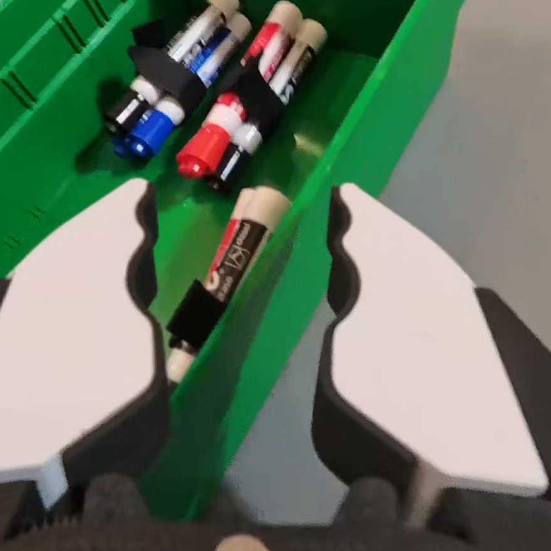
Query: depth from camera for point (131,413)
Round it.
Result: I'd estimate 7 cm.
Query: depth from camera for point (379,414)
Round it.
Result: I'd estimate 7 cm.
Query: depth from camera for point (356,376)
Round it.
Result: I'd estimate 8 cm.
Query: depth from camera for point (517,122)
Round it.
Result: I'd estimate 26 cm.
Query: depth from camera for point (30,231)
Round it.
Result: I'd estimate 30 cm.
